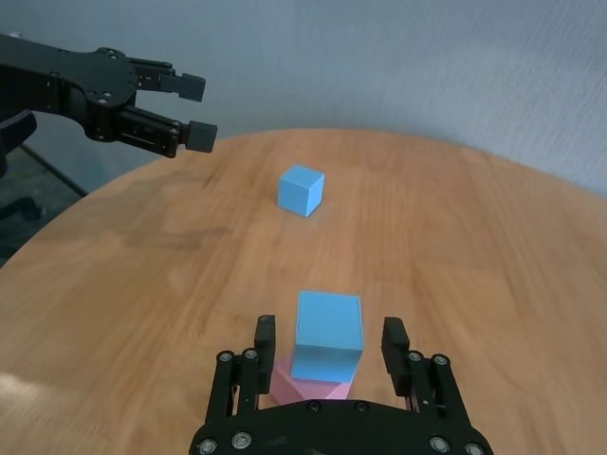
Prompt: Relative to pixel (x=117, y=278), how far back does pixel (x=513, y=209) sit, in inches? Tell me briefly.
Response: The gap is 4.7 in.

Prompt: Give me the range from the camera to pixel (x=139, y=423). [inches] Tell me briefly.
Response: 7.3 in or so.

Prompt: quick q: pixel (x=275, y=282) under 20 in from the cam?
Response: yes

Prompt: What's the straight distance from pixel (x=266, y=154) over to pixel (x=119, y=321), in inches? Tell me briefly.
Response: roughly 9.6 in

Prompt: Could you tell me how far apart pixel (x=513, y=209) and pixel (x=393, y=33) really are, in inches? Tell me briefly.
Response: That's roughly 10.9 in.

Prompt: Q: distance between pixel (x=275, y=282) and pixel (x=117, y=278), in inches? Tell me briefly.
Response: About 4.3 in apart.

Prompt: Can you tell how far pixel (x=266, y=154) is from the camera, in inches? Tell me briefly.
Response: It's 16.4 in away.

